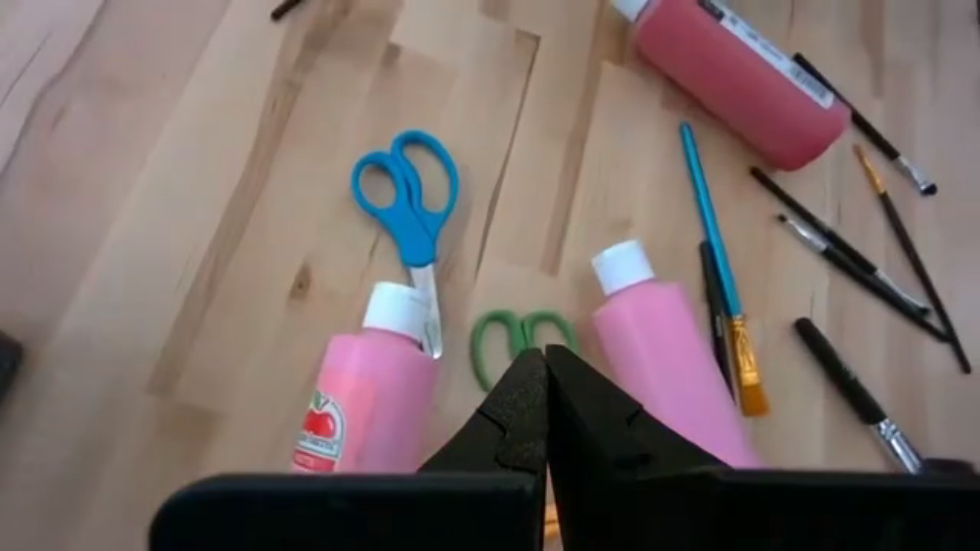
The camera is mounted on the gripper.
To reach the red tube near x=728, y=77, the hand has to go right.
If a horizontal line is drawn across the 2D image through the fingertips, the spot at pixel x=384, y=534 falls below it.
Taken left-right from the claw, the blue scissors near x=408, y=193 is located 6 centimeters to the left.
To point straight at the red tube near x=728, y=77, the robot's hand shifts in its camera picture up.
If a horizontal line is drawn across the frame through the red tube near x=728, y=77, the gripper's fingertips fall below it.
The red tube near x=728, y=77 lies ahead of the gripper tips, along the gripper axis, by 23 centimeters.
